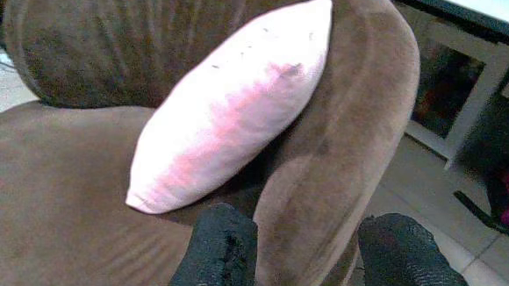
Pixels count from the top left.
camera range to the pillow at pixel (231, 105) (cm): 42
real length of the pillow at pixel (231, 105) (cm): 44
